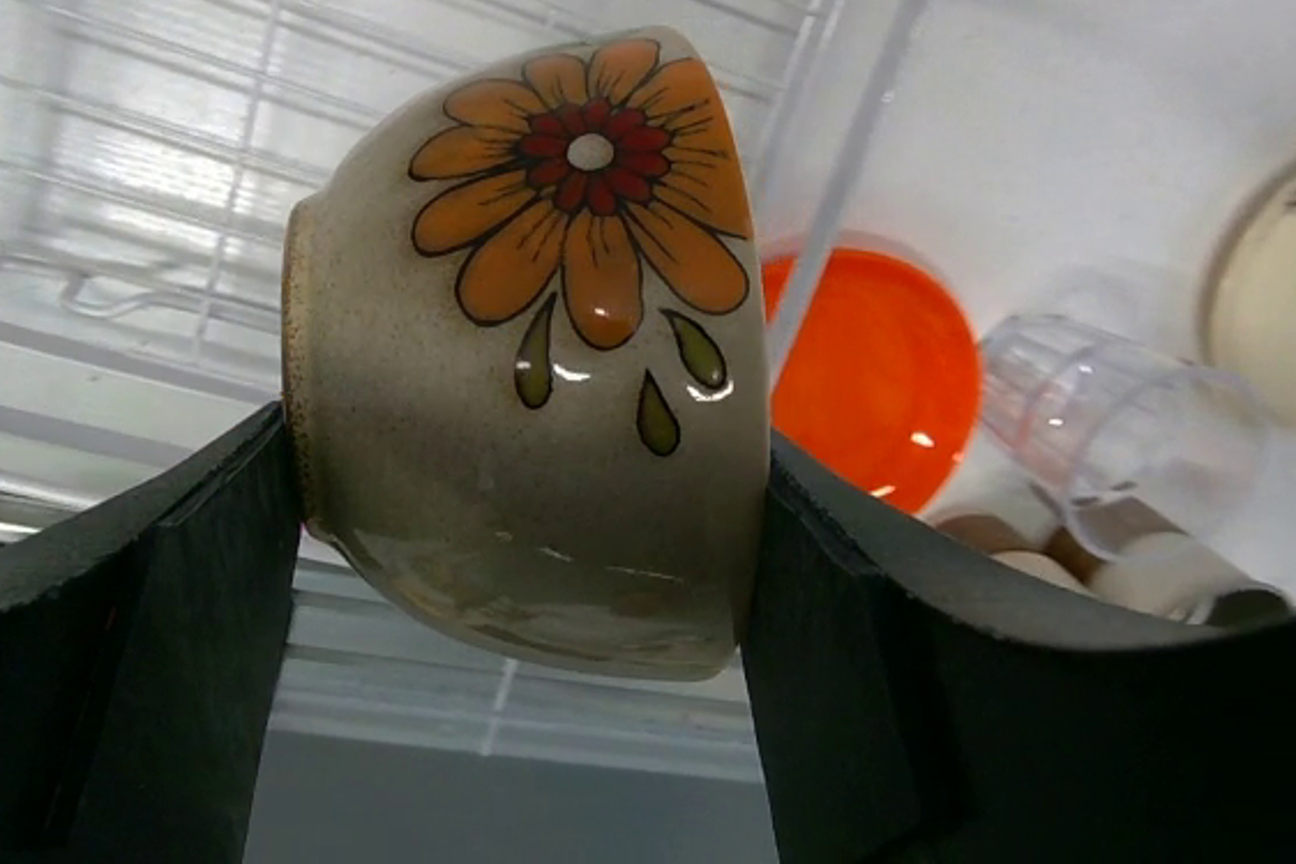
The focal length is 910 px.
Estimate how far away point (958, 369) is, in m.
0.399
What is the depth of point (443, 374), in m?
0.113
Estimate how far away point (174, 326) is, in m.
0.355
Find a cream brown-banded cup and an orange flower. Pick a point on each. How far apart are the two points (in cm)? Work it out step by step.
Cream brown-banded cup: at (524, 374), depth ≈ 11.2 cm
Orange flower: at (596, 167), depth ≈ 12.1 cm
Difference across the image ≈ 2.9 cm
Depth difference = 12.1 − 11.2 = 0.9 cm
Distance = √(difference across the image² + depth difference²) = √(2.9² + 0.9²) = 3.0 cm
